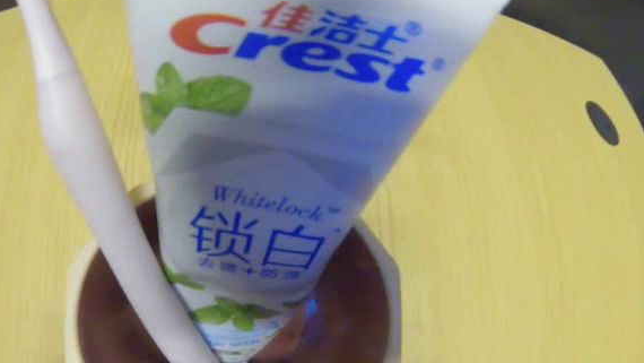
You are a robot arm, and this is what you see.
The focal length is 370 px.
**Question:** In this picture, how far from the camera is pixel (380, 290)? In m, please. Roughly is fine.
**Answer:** around 0.08 meters

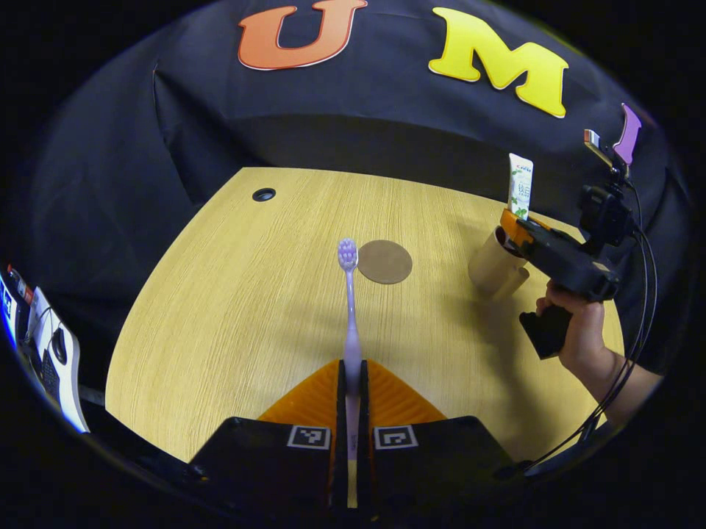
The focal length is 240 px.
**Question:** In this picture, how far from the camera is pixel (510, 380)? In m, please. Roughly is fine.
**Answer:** around 0.27 meters

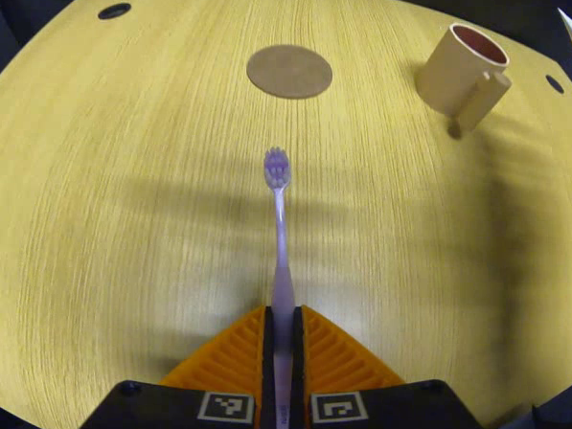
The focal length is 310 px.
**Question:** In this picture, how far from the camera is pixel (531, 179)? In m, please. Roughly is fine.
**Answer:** around 0.30 meters

